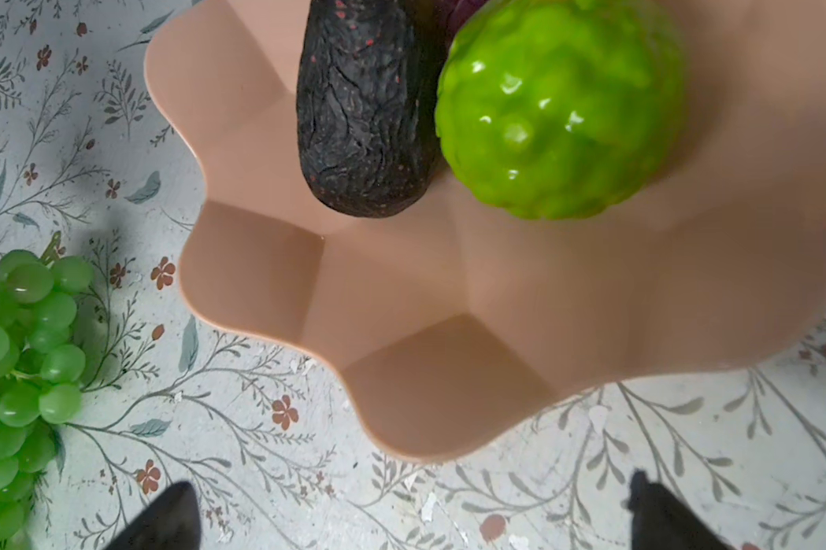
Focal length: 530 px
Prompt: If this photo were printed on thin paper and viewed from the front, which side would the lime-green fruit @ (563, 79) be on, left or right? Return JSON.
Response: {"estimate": "right"}

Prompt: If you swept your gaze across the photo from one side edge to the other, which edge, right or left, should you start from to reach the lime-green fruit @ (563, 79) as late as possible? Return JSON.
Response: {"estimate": "left"}

